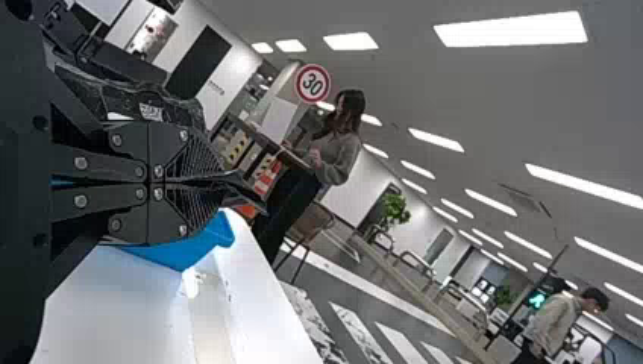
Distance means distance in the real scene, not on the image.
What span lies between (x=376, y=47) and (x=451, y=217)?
4369mm

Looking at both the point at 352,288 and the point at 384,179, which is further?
the point at 384,179

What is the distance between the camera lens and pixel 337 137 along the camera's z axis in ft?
6.848

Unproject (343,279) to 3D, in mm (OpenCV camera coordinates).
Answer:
(232, 1325, 4399)

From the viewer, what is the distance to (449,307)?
6401 mm

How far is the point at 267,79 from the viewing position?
23.497ft

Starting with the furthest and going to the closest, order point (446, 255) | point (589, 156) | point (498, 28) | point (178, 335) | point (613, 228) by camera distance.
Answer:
point (446, 255) > point (613, 228) > point (589, 156) > point (498, 28) > point (178, 335)

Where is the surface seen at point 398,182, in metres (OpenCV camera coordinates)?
(1.550, 0.043, 7.106)

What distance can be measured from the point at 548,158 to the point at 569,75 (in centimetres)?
138.7

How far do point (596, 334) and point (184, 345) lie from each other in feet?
27.637

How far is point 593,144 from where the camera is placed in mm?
2928

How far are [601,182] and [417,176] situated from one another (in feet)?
12.316

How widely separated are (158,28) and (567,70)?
657.2 cm

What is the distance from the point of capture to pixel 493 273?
6.521 meters

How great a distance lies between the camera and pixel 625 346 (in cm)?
609.7

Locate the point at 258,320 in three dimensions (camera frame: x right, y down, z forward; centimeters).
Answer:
(-9.5, 19.6, 45.9)

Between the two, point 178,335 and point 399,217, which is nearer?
point 178,335

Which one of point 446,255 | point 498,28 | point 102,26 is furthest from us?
point 446,255

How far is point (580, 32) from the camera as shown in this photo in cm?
201.8

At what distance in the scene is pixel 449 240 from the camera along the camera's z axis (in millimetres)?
6861

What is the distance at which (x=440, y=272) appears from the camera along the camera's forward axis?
6.677m

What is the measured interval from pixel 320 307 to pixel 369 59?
317.2cm
